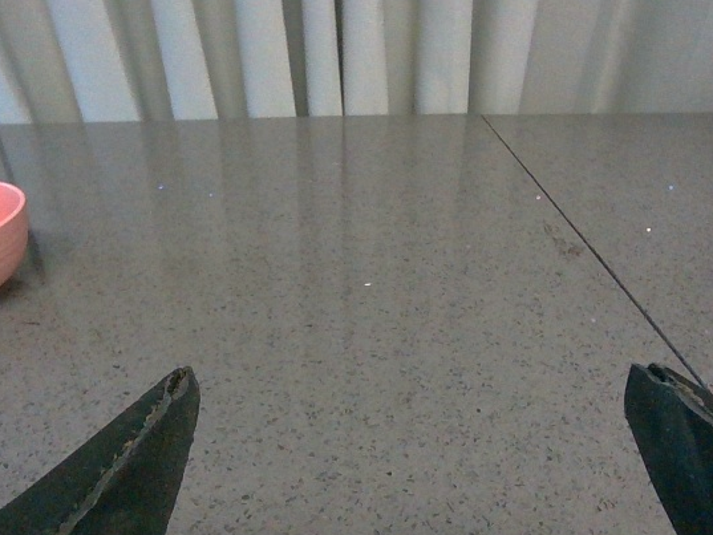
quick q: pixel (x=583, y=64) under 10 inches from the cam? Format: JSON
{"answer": false}
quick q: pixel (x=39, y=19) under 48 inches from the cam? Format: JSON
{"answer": true}
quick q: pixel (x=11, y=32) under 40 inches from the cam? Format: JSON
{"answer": true}
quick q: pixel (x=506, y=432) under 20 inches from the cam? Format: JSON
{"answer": true}
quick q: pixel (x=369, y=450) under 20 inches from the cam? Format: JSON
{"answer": true}
